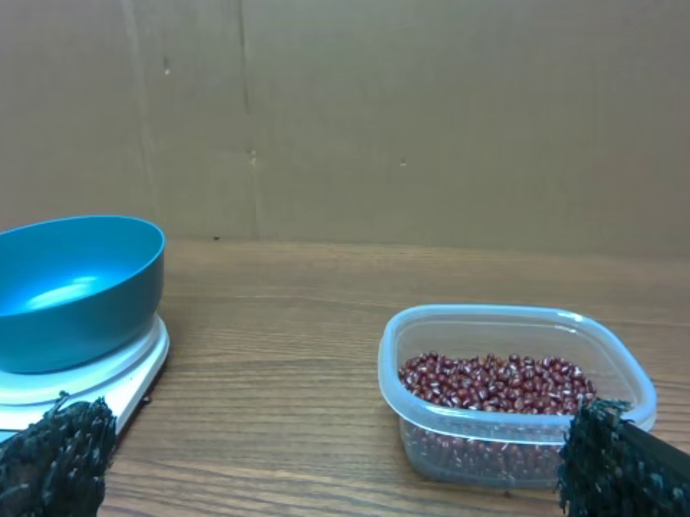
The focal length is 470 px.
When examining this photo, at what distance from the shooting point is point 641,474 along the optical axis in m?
0.073

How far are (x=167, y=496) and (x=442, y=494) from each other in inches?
6.69

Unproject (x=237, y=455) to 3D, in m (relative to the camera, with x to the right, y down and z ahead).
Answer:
(-0.072, 0.133, 0.315)

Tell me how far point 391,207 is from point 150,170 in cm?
32.4

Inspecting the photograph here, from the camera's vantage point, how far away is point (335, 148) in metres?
0.581

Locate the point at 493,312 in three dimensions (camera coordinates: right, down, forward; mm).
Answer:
(110, 40, 344)

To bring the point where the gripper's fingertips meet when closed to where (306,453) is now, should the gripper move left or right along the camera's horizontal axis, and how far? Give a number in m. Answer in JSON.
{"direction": "left", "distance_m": 0.025}

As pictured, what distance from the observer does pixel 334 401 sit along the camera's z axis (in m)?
0.361

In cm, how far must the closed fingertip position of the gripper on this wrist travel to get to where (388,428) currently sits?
25.9

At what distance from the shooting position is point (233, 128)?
22.98 inches

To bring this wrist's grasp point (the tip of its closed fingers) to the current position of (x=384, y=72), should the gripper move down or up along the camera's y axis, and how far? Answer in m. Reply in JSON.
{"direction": "up", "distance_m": 0.249}

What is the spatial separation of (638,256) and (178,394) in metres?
0.563

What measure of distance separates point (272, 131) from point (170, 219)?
7.69 inches

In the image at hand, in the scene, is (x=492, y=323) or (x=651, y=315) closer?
(x=492, y=323)

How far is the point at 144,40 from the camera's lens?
21.65 inches

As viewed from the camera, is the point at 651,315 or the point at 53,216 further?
the point at 53,216

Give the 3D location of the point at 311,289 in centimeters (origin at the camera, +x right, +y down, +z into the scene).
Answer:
(-3.7, 3.4, 52.2)

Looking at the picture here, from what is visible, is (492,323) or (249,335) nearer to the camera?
(492,323)

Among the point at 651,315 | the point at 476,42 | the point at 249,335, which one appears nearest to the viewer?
the point at 249,335

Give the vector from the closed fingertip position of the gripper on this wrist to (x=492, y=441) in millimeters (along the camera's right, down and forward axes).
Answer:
(78, 63, 152)

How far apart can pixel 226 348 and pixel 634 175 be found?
508 millimetres

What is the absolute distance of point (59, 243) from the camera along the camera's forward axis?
0.420 metres

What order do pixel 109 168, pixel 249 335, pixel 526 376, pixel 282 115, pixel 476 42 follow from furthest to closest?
pixel 109 168 > pixel 282 115 > pixel 476 42 > pixel 249 335 > pixel 526 376

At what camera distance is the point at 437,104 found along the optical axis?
1.791ft

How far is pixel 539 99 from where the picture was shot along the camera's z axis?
0.532 meters

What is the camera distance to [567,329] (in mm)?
335

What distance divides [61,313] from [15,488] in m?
0.266
